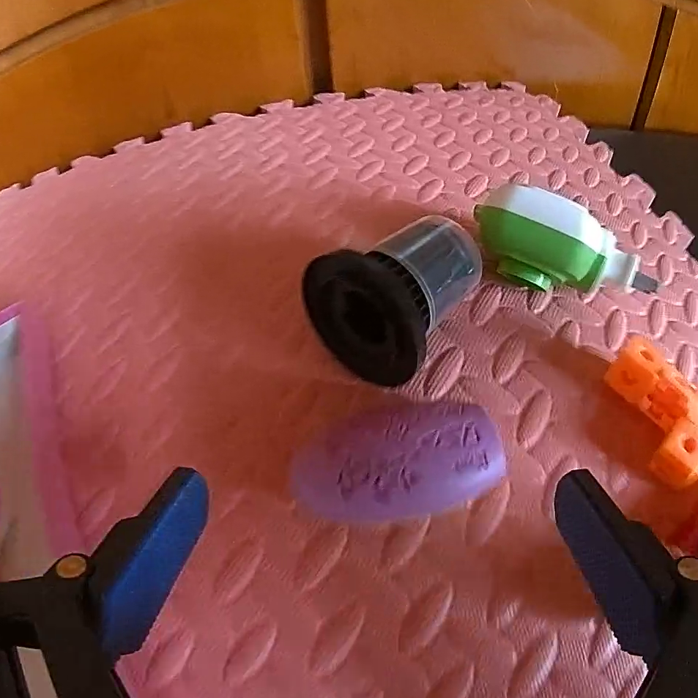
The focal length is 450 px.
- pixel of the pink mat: (253, 227)
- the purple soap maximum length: 2.8 inches
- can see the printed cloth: N
